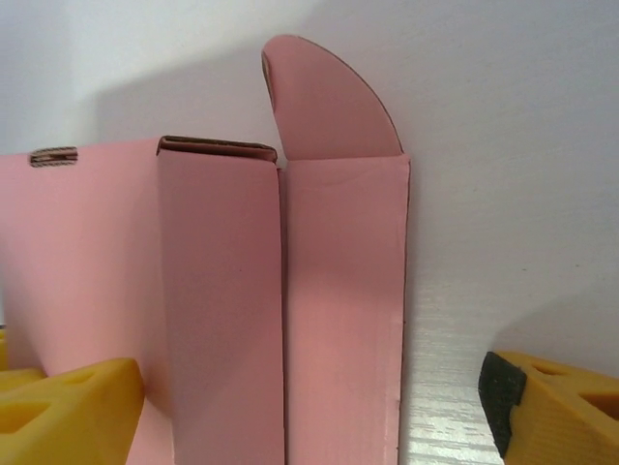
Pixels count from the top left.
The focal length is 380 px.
**Question:** The box seen at (218, 292) — depth? A rough figure will do.
**Answer:** Roughly 0.10 m.

**Question:** How far into the scene is pixel (544, 253), counting from the camera? A rough figure will do.
**Answer:** Roughly 0.08 m.

**Question:** Find the depth of pixel (515, 241). A rough figure will do.
**Answer:** Roughly 0.08 m.

**Question:** From pixel (245, 46), how far is the box seen at (218, 292)? A rough figure will do.
**Answer:** Roughly 0.07 m.

